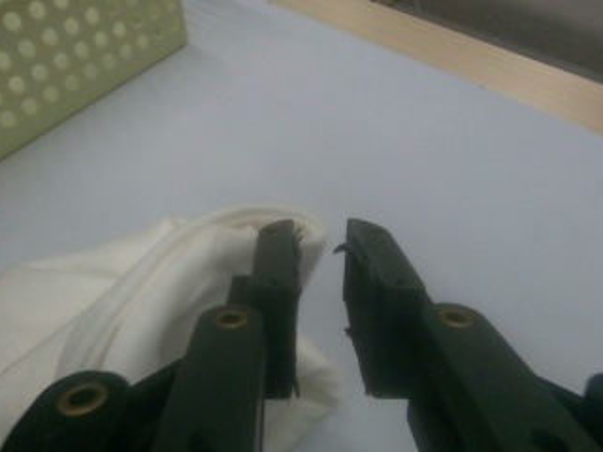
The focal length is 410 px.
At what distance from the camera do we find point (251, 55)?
0.317 metres

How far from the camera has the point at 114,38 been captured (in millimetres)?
265

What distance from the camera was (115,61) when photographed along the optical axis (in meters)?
0.276

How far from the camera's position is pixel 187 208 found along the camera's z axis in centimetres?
22.9

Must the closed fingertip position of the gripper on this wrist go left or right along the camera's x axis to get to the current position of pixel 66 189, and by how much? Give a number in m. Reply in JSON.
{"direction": "left", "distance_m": 0.142}

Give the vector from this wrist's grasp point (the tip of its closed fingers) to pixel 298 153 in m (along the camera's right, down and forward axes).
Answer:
(-0.006, -0.052, 0.143)

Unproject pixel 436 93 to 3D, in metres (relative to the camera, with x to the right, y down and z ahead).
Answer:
(0.095, -0.095, 0.295)

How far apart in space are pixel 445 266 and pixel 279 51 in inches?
8.37

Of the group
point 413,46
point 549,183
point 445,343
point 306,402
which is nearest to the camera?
point 445,343

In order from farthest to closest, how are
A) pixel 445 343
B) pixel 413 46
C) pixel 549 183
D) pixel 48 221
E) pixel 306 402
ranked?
pixel 413 46
pixel 549 183
pixel 48 221
pixel 306 402
pixel 445 343

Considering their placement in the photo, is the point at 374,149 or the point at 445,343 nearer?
the point at 445,343

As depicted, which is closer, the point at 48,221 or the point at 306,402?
the point at 306,402

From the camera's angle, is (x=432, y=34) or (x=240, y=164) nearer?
(x=240, y=164)

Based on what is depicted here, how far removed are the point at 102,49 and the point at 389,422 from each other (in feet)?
0.900

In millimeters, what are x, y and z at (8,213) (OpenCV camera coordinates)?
(-165, -7, 222)

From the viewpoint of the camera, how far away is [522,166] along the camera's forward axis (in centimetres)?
25.4

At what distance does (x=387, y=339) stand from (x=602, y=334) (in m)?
0.174

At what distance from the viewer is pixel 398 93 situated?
11.58 inches

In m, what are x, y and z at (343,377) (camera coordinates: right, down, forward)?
(0.018, 0.066, 0.178)

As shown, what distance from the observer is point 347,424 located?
0.167 m

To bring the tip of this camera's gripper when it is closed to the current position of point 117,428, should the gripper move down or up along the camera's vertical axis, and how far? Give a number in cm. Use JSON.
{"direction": "down", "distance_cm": 1.9}

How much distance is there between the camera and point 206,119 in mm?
272

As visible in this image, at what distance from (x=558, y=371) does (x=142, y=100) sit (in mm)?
288

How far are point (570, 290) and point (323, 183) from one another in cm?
13.7

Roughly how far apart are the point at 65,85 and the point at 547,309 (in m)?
0.304

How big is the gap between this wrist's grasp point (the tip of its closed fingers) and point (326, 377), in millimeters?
82

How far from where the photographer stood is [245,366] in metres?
0.056
